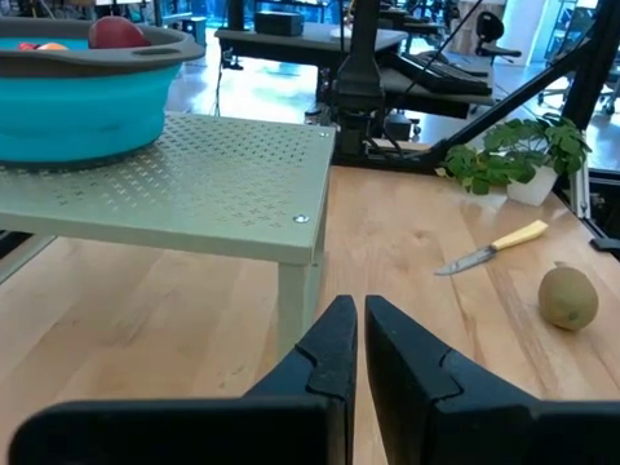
> If I'm looking through this camera, how far away is the spot at pixel (416, 65)?
approx. 113.3 centimetres
> 200 centimetres — is the spot at pixel (388, 151) closer than that to the camera? True or false?
true
> Compute the depth difference, the spot at pixel (474, 242) minus the spot at pixel (567, 314).
approx. 15.8 centimetres
> Tell me which of the spot at pixel (39, 137) and the spot at pixel (428, 426) is more distant from the lens.
the spot at pixel (39, 137)
